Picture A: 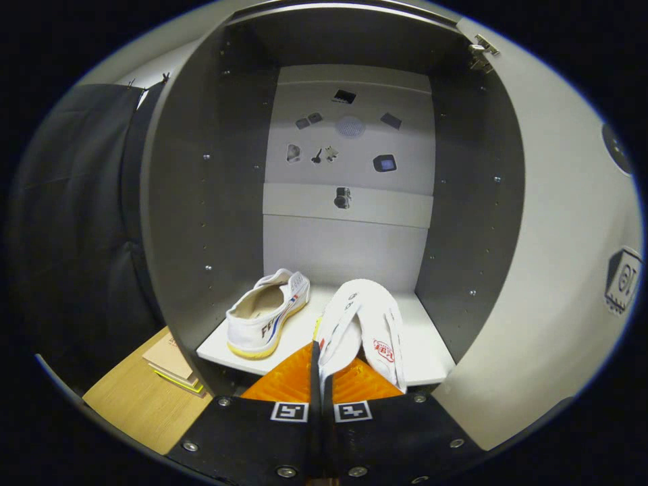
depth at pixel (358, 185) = 412 mm
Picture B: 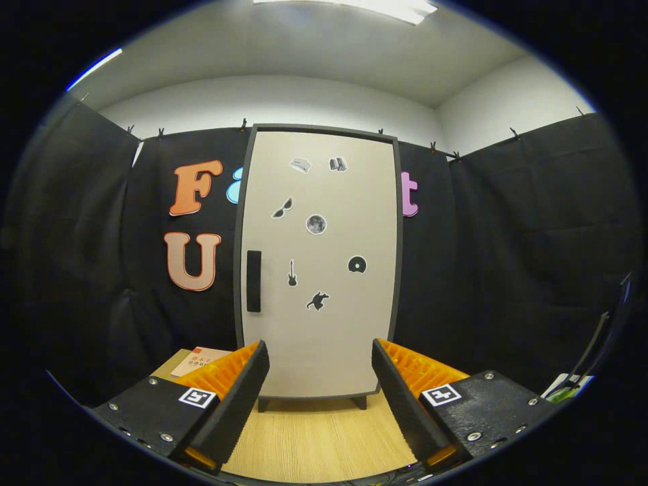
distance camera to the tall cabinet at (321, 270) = 448 mm
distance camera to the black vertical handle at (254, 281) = 415 mm
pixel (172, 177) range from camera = 848 mm
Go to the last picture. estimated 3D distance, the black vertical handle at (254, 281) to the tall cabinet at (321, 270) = 139 mm
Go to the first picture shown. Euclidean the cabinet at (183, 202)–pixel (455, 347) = 385 mm
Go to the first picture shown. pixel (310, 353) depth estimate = 119 mm
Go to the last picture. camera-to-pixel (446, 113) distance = 1240 mm
